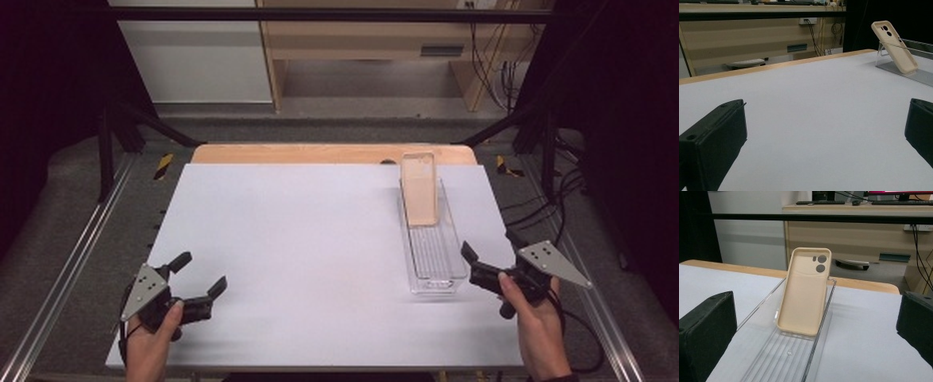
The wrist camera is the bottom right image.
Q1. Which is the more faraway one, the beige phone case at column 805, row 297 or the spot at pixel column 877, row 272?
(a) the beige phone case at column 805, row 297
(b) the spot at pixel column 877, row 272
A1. (b) the spot at pixel column 877, row 272

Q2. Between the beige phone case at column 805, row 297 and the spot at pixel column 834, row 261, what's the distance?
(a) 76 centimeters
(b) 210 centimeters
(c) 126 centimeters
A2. (b) 210 centimeters

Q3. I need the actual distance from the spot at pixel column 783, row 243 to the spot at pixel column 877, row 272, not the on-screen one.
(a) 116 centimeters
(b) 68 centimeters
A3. (a) 116 centimeters

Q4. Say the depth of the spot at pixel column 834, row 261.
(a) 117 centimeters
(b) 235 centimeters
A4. (b) 235 centimeters

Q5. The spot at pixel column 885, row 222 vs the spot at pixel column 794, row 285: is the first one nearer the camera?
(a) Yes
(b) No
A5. (b) No

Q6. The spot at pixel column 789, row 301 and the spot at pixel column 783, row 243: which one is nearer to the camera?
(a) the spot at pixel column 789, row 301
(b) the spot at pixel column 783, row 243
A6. (a) the spot at pixel column 789, row 301

